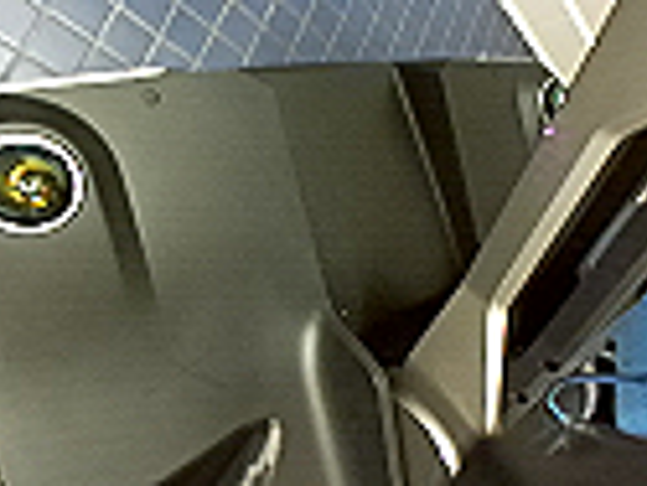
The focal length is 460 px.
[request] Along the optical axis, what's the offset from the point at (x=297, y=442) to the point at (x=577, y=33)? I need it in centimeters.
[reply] 63.6 cm.
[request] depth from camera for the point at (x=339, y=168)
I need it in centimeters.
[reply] Around 42.4 cm.
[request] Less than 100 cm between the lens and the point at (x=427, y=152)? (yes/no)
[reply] Yes
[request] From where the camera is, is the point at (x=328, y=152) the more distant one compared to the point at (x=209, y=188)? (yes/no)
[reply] Yes
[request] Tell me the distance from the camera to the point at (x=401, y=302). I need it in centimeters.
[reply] 43.7 cm, roughly.
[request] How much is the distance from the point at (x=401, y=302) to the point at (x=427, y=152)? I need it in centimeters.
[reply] The distance is about 16.0 cm.
